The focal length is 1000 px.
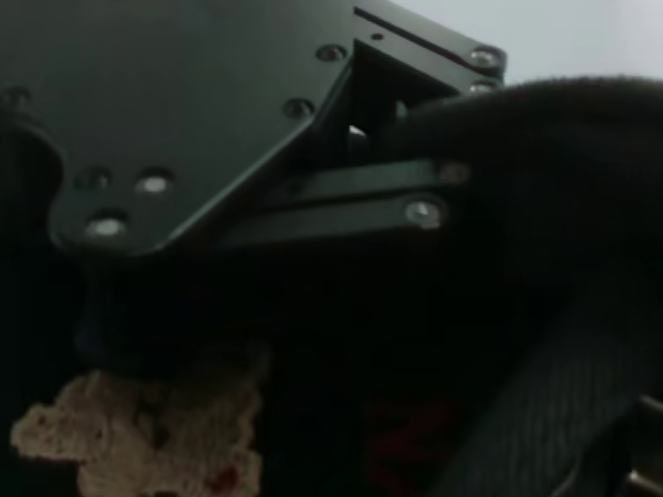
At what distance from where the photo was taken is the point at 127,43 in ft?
0.413

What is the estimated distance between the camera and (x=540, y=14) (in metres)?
0.835

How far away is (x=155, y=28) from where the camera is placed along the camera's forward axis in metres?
0.128

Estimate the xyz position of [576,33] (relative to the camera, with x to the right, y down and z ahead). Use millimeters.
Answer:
(194, -170, 806)

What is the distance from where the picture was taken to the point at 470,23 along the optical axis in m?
0.855

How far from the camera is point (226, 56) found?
0.124m

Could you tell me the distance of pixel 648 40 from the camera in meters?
0.777

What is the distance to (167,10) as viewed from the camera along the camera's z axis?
5.18 inches

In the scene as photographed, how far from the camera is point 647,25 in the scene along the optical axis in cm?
78.8

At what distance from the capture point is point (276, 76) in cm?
12.1
